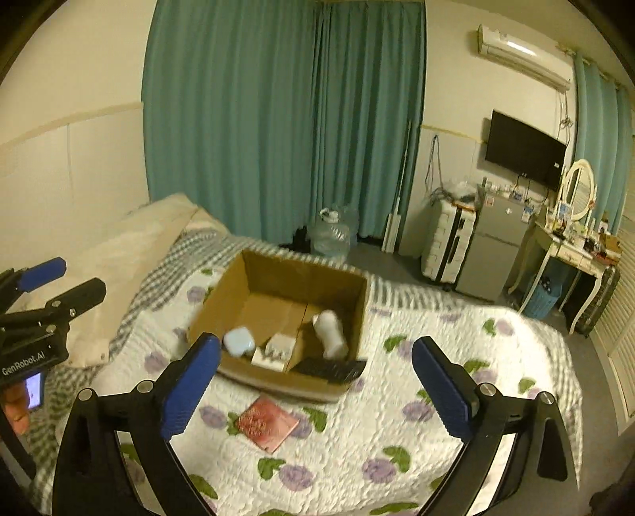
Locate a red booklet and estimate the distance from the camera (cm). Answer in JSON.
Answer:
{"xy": [267, 423], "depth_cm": 28.4}

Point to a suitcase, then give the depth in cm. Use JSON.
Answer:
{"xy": [447, 246], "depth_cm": 151.7}

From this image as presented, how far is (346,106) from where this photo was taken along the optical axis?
1763mm

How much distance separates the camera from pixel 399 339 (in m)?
0.404

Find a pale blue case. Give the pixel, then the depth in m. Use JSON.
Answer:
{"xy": [239, 341], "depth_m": 0.366}

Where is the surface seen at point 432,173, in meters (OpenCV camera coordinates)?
(0.927, -0.743, 1.706)

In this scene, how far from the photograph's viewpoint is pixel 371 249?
218.4 centimetres

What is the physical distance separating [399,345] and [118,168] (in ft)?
3.349

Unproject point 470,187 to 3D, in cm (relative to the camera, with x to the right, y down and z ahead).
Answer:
(105.2, -54.0, 137.4)

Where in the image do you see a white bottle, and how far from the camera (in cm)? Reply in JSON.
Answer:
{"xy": [331, 330], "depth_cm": 36.1}

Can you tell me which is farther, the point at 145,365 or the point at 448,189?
the point at 448,189

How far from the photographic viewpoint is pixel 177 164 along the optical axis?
0.944 m

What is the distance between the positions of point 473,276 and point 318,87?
6.468 ft

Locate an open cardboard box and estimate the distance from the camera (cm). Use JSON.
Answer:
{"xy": [238, 286], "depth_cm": 41.2}

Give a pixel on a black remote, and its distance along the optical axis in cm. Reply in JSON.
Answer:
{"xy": [330, 369], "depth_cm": 27.6}

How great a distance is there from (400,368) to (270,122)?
62.29 inches

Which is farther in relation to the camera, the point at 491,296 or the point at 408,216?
the point at 408,216

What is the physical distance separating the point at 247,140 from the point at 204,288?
1147 mm

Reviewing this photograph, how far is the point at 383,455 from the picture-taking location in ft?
0.794

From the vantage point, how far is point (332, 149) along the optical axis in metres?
2.004

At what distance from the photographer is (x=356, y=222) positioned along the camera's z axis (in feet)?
6.827

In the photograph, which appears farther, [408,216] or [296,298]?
[408,216]

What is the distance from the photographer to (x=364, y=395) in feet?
1.095
